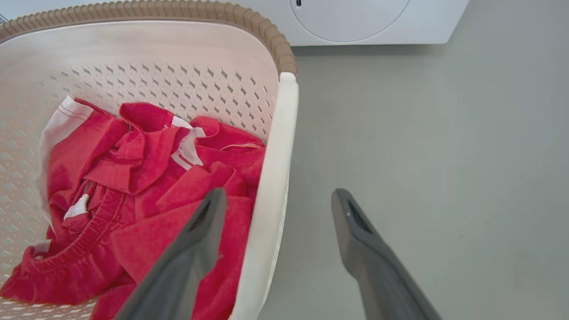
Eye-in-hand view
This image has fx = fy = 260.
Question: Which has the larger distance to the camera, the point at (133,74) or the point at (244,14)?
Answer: the point at (133,74)

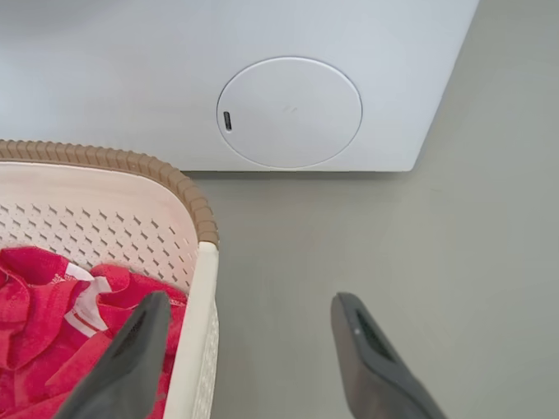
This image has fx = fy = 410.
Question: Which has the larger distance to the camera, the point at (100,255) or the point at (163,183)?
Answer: the point at (100,255)

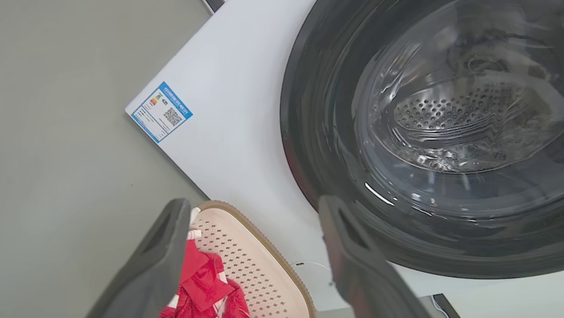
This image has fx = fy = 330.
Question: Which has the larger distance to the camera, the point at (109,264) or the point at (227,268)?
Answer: the point at (227,268)

